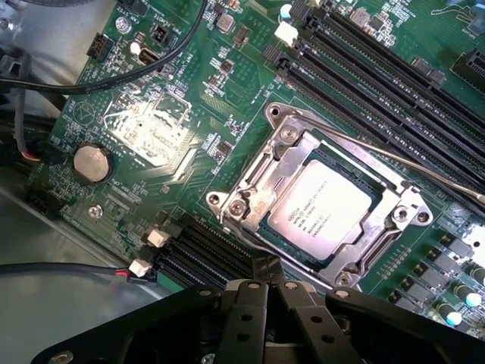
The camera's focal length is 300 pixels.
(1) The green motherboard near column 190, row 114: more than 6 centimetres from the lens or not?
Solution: yes
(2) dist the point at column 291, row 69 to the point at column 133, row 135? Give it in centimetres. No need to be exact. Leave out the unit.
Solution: 9
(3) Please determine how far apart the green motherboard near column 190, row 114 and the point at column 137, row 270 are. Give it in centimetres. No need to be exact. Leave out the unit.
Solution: 9
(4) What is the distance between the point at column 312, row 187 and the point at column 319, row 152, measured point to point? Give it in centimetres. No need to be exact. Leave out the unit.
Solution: 2
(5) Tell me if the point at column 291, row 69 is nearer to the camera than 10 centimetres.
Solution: no
